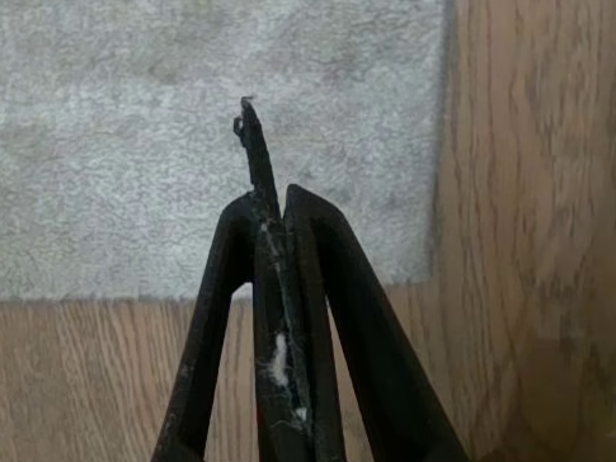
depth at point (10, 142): 442 mm
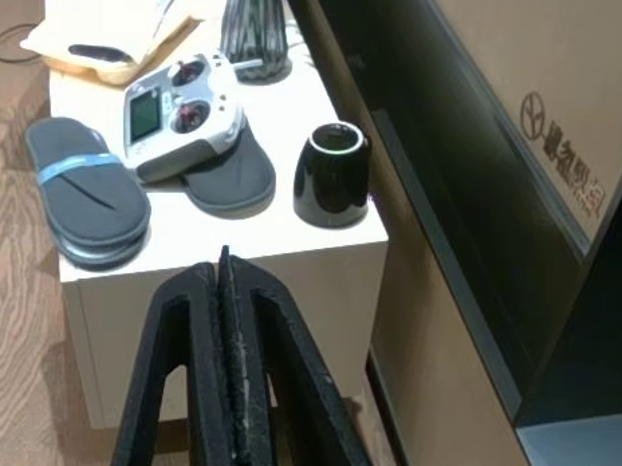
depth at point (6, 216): 1564 mm
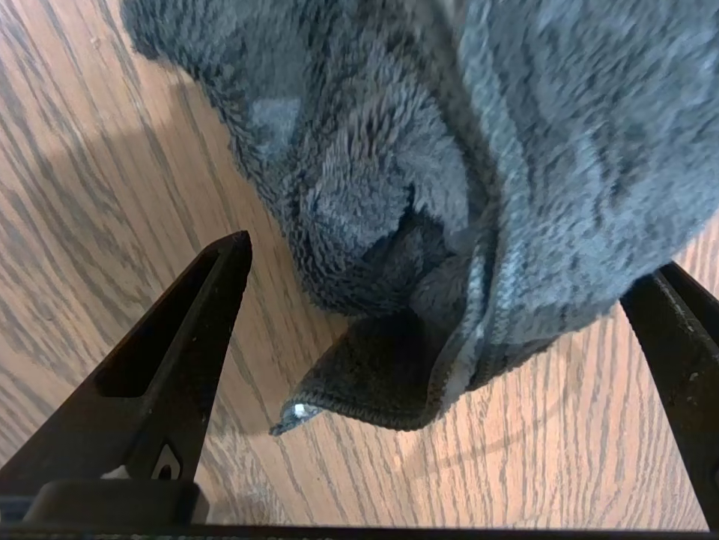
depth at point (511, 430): 212 mm
